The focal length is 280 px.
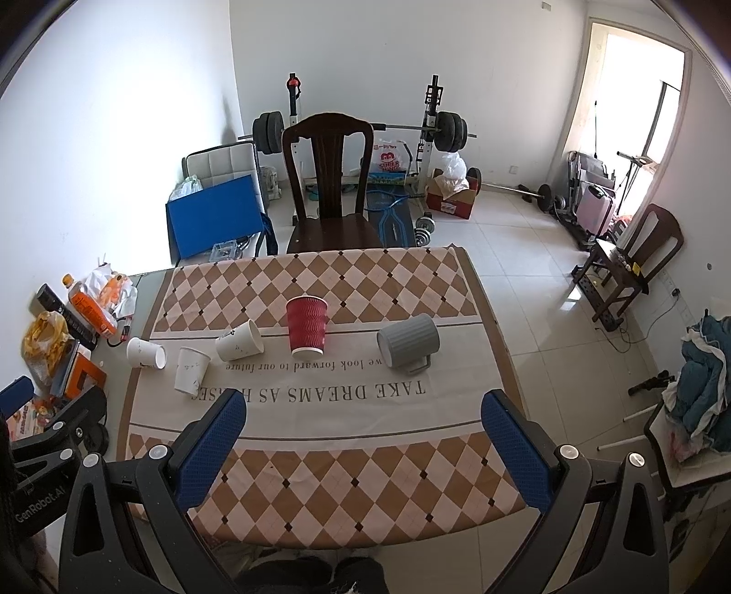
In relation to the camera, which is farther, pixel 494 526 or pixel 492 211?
pixel 492 211

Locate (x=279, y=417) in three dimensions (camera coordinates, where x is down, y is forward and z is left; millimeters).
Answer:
(204, 500, 161)

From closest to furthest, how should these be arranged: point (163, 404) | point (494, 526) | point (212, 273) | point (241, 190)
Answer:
point (163, 404) → point (212, 273) → point (494, 526) → point (241, 190)

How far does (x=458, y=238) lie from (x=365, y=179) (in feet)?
3.218

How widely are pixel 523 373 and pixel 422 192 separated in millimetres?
1675

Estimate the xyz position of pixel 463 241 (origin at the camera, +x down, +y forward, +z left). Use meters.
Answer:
(-0.512, 1.953, -0.740)

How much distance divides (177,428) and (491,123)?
288.2cm

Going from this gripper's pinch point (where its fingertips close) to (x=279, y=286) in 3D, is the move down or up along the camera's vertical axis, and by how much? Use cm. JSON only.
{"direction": "up", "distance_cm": 10.0}

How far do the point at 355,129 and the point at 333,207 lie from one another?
0.425 meters

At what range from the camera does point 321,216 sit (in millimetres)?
1413

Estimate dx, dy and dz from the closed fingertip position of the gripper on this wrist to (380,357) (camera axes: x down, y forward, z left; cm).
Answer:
(6.0, 45.6, -3.5)

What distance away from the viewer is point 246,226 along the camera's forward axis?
1246 mm

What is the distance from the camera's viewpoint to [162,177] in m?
0.960

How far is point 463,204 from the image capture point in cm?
205.7

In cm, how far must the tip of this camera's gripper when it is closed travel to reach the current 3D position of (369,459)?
40.2

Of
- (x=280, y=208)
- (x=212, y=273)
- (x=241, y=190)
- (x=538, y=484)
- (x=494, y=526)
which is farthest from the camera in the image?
(x=280, y=208)

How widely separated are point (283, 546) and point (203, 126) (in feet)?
6.435

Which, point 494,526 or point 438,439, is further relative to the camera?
point 494,526

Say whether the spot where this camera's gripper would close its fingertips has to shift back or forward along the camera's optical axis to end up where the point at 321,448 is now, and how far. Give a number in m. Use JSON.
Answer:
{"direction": "forward", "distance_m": 0.340}

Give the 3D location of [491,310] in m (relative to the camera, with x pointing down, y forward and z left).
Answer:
(-0.002, 0.664, -0.324)

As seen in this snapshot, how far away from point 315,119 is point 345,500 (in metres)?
1.380

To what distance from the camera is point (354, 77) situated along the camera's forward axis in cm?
163.9

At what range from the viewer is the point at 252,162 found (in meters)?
1.186

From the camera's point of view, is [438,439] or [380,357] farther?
[380,357]

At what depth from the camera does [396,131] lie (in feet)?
6.541

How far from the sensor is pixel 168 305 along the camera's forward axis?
25.65 inches

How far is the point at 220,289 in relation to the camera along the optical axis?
2.258ft
